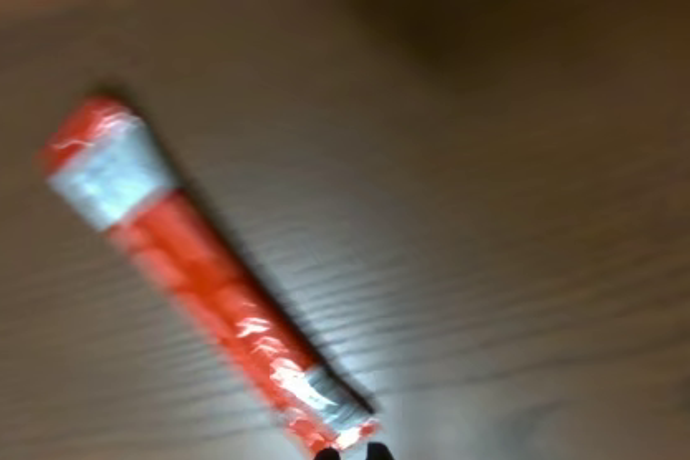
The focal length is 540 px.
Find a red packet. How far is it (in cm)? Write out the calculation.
Location: (111, 176)
Opposite edges: (66, 121), (370, 434)
Size in pixels = sqrt((370 - 66)^2 + (434 - 121)^2) = 436 px
True size: about 16.3 cm
Distance from the camera = focal length * true size / size in pixels = 540 * 16.3 / 436 = 20.2 cm
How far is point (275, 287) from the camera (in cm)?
20.1
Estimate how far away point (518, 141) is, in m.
0.177
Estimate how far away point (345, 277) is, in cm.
19.9
